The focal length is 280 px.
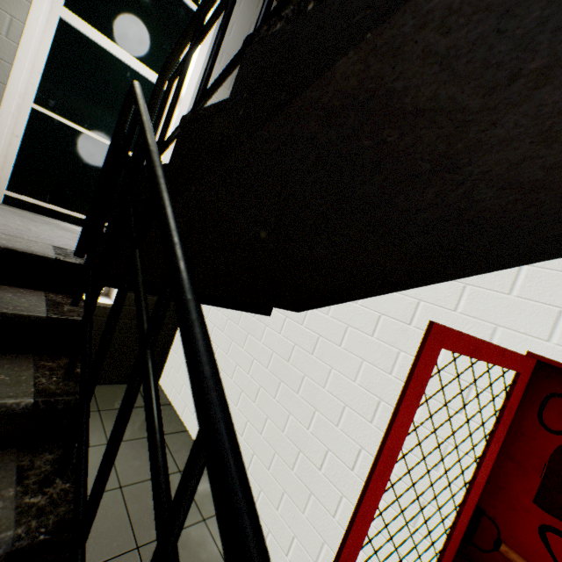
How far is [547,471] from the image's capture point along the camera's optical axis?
46.4 inches

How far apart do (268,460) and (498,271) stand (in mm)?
2112

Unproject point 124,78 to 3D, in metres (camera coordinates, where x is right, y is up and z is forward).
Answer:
(-1.60, 2.07, 2.87)

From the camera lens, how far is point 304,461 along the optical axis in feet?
6.72

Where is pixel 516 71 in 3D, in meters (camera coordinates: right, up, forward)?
(0.42, 0.37, 0.50)

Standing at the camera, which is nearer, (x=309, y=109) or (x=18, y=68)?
(x=309, y=109)

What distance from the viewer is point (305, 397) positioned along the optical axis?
7.10ft

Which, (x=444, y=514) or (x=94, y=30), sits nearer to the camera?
(x=444, y=514)

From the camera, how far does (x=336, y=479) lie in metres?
1.85

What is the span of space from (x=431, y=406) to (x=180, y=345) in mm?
3019

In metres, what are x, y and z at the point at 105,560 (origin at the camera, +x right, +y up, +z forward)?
(-1.08, -1.73, 1.74)

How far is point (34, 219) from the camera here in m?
2.23

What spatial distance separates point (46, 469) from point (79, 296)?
2.26 ft

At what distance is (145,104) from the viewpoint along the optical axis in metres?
1.24

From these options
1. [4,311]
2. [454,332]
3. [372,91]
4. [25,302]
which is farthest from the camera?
[25,302]

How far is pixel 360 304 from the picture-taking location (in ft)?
6.60

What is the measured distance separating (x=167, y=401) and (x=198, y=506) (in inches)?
57.4

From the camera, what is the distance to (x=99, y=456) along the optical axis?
243cm

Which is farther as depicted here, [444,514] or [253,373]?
[253,373]

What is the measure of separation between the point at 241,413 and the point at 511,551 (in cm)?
196

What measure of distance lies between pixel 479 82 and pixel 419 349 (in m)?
0.66

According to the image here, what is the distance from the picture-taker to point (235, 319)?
2982 millimetres

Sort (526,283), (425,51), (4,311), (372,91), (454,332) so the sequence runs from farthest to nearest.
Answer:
(526,283) → (4,311) → (454,332) → (372,91) → (425,51)
